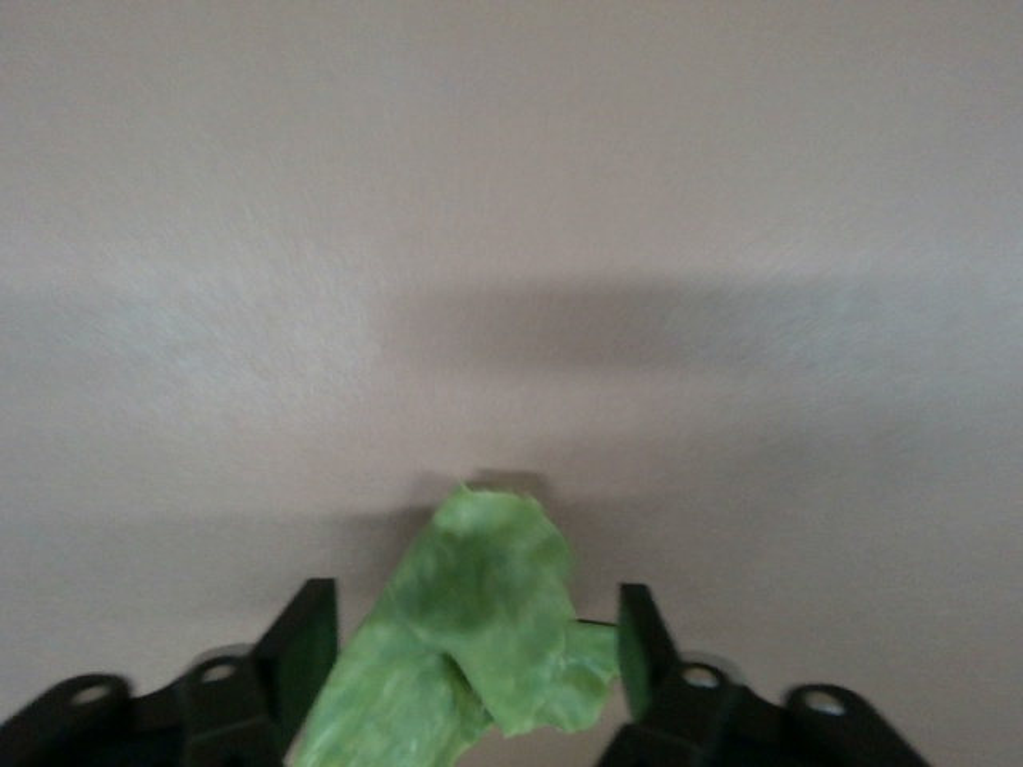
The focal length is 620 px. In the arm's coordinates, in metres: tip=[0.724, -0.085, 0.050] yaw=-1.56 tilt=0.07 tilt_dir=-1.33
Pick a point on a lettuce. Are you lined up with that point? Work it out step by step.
Lettuce: at (480, 623)
Going straight down, the gripper lands at: (477, 600)
Error right in the image: about 0.001 m
Error up in the image: about -0.007 m
Image right, in the arm's axes = (cos(yaw), sin(yaw)) = (cos(-1.56), sin(-1.56)) = (0.011, -1.000)
Image up, in the arm's axes = (-sin(yaw), cos(yaw)) = (1.000, 0.011)
Move = error right * image right + error up * image up = 0.001 * (0.011, -1.000) + (-0.007) * (1.000, 0.011) = (-0.007, -0.001) m
Goal = tip + move = (0.724, -0.085) + (-0.007, -0.001) = (0.717, -0.086) m
Length of the move = sqrt((-0.007)^2 + (-0.001)^2) = 0.007 m
Lined up (within 0.02 m)? 0.007 < 0.02, so yes
